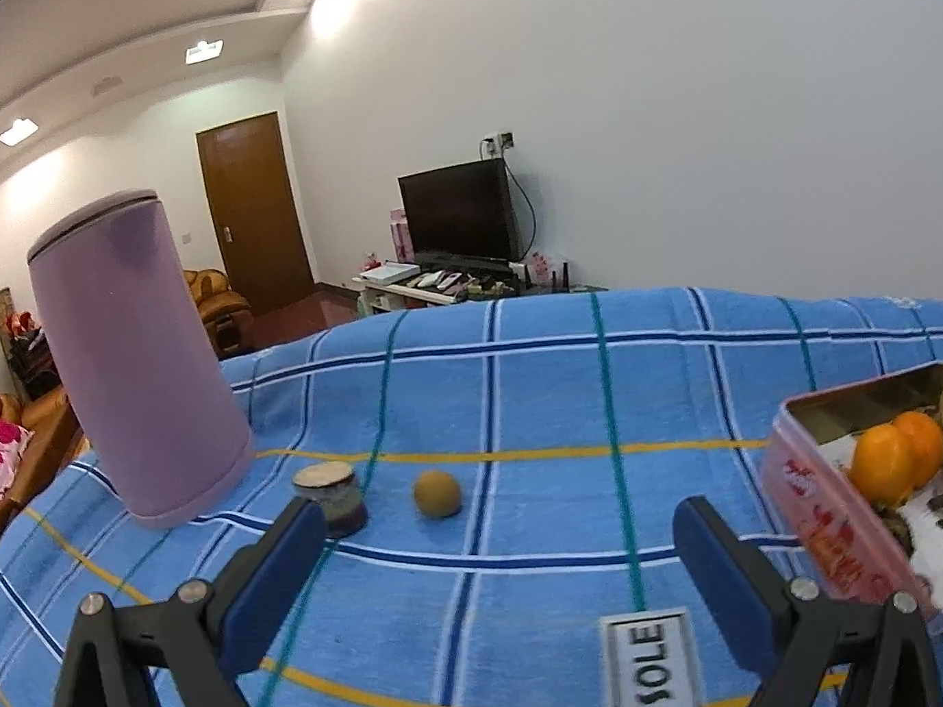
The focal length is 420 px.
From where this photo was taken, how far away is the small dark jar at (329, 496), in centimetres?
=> about 20.3cm
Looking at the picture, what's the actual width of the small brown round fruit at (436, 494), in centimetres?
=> about 2.7cm
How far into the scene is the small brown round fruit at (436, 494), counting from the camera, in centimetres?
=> about 21.9cm
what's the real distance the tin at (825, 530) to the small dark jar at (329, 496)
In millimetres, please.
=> about 249mm
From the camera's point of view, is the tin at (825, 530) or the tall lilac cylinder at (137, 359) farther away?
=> the tall lilac cylinder
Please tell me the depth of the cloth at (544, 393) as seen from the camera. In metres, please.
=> about 0.277m
